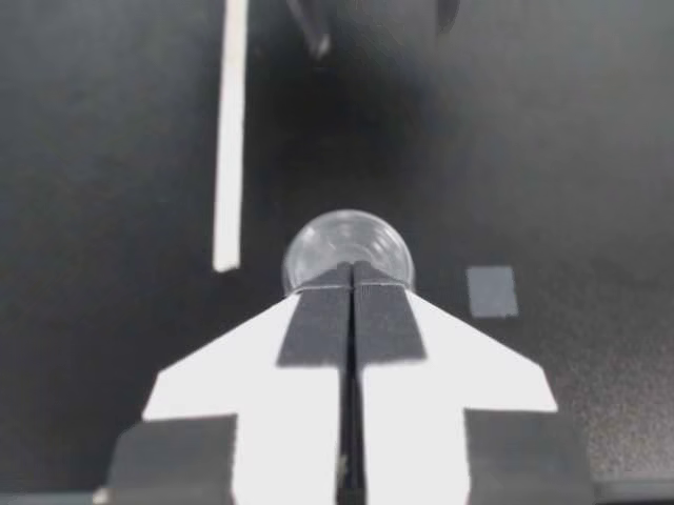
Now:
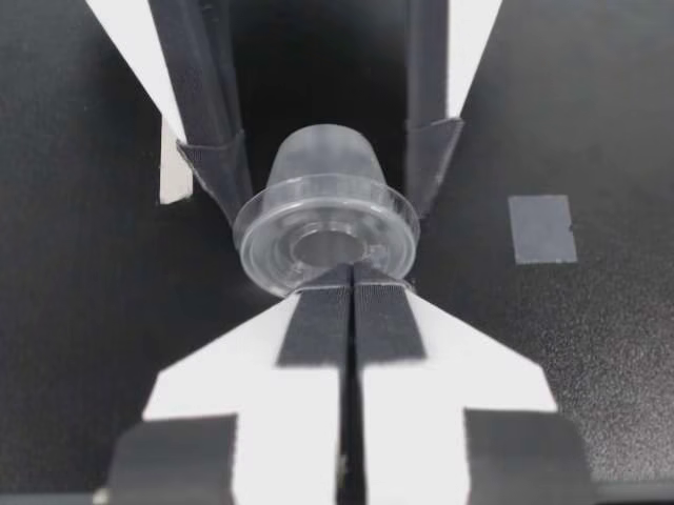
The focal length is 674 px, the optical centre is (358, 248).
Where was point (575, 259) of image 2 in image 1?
[517, 313]
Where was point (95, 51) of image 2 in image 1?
[167, 158]
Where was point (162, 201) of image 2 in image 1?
[216, 269]
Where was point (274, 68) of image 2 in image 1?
[297, 172]
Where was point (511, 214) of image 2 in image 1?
[469, 280]
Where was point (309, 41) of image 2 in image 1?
[322, 152]
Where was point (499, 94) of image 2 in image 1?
[462, 191]
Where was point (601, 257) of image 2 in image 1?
[535, 312]
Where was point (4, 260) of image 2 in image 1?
[103, 310]
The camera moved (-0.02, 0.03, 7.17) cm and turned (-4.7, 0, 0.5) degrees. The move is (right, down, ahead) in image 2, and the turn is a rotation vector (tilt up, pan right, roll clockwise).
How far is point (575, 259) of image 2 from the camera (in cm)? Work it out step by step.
Same point in image 1: (517, 313)
Lens distortion: small
With the camera's turn undone = (517, 313) rotated by (4.7, 0, -0.5) degrees = (517, 256)
Parallax in x = 517 - 575 = -58 px
Pixels from centre = 517 - 358 = 159 px
Depth = (focal length × move right - pixels from centre × move ahead) / parallax = (674 × (-0.02) - 159 × 7.17) / (-58) = (-13.48 - 1140.03) / (-58) = -1153.51 / (-58) = 19.9 cm
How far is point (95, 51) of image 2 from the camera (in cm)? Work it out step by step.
Same point in image 1: (167, 158)
Lens distortion: small
With the camera's turn undone = (167, 158) rotated by (4.7, 0, -0.5) degrees = (163, 103)
Parallax in x = 163 - 95 = 68 px
Pixels from centre = 163 - 358 = -195 px
Depth = (focal length × move right - pixels from centre × move ahead) / parallax = (674 × (-0.02) - (-195) × 7.17) / 68 = (-13.48 - (-1398.15)) / 68 = 1384.67 / 68 = 20.4 cm
